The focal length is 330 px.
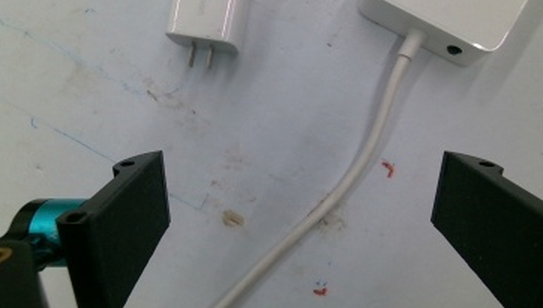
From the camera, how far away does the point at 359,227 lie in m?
0.223

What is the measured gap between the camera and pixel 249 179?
22.9cm

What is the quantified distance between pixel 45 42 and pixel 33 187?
10.8 centimetres

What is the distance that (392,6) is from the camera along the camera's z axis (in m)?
0.194

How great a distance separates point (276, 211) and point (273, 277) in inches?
1.86

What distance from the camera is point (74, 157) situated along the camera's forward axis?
0.790ft

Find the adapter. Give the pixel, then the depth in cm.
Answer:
(206,17), 20.6 cm

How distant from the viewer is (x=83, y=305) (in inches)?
2.65

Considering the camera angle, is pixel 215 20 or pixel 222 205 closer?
pixel 215 20

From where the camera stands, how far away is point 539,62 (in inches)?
8.37

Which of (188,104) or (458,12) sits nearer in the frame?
(458,12)

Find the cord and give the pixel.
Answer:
(344, 187)

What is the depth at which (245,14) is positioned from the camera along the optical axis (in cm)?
22.2

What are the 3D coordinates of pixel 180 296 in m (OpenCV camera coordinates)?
(-0.066, 0.104, 0.234)

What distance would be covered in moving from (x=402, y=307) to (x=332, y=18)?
20.4 cm

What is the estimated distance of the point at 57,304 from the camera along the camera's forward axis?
9.54 inches

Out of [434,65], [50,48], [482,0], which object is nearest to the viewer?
[482,0]

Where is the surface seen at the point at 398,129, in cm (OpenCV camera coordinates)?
(8.6, -1.6, 22.0)

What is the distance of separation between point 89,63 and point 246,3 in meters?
0.123
